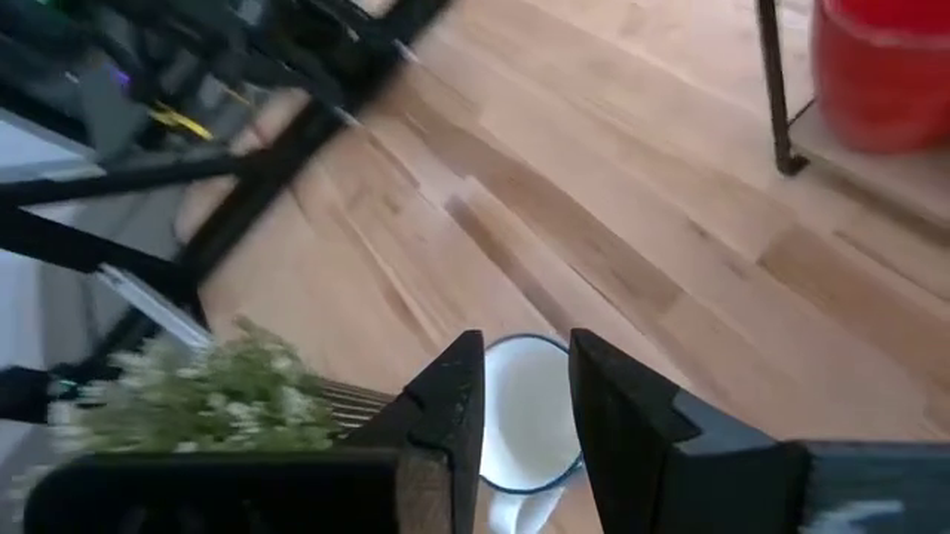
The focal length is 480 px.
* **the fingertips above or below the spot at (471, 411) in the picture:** above
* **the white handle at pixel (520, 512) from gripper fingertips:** 276 millimeters
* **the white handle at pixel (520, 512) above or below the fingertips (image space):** below
